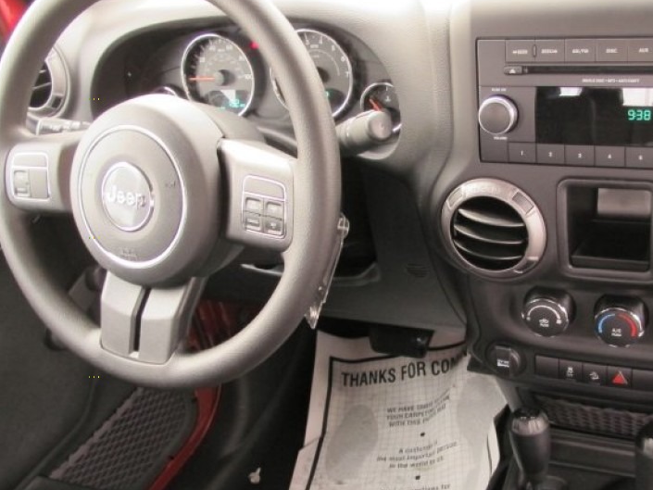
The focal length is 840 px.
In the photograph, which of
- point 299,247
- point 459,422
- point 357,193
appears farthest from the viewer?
point 459,422

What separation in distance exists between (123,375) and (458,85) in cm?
45

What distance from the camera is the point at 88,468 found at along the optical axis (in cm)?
128

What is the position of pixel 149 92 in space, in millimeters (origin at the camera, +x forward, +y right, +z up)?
(1192, -245, 213)

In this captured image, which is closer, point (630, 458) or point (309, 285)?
point (309, 285)

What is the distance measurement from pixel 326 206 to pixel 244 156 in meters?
0.10

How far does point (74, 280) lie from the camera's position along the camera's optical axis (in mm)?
1211

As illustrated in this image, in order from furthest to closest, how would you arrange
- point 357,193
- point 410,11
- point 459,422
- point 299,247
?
point 459,422 → point 357,193 → point 410,11 → point 299,247

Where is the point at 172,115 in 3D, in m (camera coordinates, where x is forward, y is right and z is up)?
(0.80, -0.14, 0.12)

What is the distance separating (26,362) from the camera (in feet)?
3.83

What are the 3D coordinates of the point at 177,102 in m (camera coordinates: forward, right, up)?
(0.82, -0.14, 0.14)

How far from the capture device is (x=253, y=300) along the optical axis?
4.23ft

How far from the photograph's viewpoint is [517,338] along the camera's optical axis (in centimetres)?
101

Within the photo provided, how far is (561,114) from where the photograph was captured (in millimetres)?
807

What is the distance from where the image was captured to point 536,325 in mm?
922

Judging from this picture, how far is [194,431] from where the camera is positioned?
1.50m

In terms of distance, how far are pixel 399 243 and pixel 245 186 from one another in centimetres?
35

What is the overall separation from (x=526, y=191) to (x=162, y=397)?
81cm

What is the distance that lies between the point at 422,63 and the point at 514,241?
21 cm

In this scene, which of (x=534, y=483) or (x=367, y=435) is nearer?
(x=534, y=483)

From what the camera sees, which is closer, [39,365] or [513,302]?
[513,302]

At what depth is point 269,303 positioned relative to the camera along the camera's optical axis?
0.75 m

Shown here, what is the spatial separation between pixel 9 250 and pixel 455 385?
2.90ft
